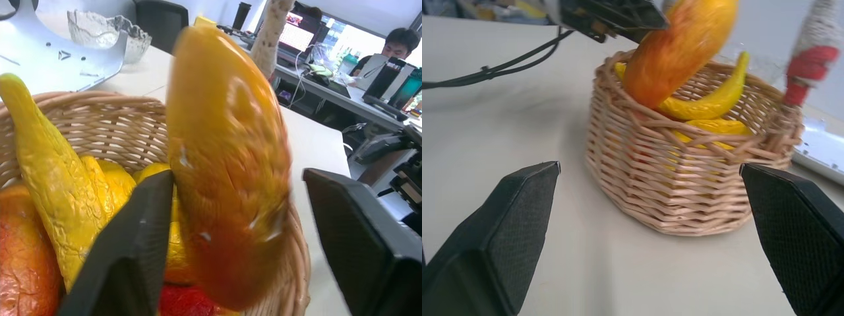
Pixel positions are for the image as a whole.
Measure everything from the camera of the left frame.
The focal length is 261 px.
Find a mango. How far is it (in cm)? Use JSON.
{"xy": [228, 171], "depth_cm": 8.0}
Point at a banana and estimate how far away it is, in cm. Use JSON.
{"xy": [49, 184], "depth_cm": 15.0}
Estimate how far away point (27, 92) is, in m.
0.16
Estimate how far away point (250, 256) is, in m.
0.08
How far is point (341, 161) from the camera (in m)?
0.55
